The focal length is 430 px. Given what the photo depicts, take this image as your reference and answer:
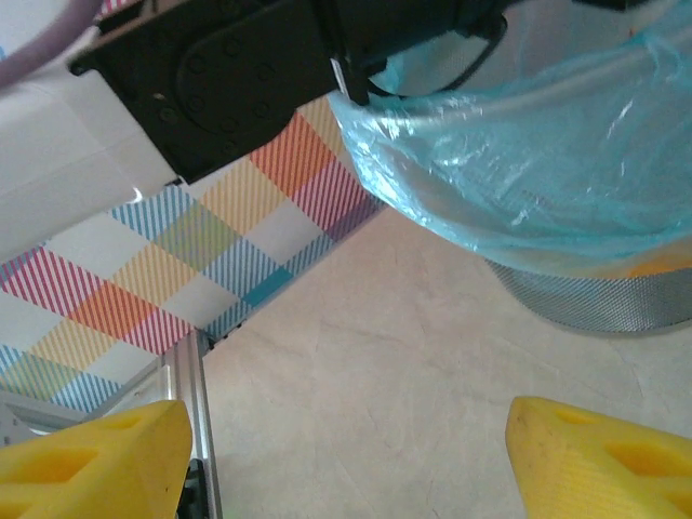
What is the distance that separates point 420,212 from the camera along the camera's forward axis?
24.5 centimetres

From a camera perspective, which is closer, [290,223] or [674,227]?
[674,227]

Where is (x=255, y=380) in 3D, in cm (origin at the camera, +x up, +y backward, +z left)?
(-15.6, -55.4, 11.1)

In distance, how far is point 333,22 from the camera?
0.509ft

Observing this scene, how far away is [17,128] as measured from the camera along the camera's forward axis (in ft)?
0.47

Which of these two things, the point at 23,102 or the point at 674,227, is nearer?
the point at 23,102

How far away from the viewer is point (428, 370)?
427mm

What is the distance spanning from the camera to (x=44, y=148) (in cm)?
15.0

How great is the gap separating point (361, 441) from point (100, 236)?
40.7cm

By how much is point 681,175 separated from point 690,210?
27mm

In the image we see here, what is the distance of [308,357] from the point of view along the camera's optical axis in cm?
52.3

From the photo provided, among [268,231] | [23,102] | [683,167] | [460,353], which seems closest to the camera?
[23,102]

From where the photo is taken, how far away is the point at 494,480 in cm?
34.4

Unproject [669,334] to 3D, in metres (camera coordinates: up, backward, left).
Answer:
(-0.058, -0.329, -0.257)

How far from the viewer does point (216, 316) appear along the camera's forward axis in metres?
0.69

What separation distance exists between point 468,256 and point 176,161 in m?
0.37

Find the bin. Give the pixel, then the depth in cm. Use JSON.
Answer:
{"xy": [584, 194], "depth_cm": 18.2}

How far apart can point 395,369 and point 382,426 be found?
2.33 inches
